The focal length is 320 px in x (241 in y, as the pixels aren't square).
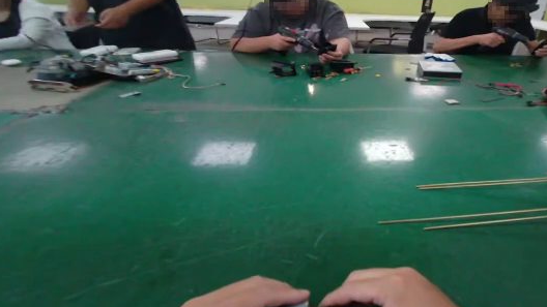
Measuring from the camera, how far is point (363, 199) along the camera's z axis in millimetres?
518

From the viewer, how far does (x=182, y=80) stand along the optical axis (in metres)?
1.169

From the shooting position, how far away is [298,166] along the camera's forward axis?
623 mm

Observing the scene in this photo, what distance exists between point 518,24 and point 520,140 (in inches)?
43.13

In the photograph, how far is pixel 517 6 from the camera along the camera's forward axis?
1.104 metres

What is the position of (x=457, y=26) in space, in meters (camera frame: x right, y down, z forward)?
(0.932, -0.868, 1.386)

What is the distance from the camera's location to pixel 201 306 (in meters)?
0.296

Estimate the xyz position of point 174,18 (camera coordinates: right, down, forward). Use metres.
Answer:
(-0.461, -0.857, 1.601)

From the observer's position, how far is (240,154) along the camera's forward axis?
0.686 metres

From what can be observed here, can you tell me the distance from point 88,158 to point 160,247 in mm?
345

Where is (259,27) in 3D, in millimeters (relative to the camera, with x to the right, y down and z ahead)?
(-75, -813, 1544)

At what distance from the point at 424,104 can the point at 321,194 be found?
0.531 m

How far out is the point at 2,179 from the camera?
697mm

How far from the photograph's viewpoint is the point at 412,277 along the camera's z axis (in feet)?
0.928

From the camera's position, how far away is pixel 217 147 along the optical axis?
716 mm

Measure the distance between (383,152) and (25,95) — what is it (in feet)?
3.364
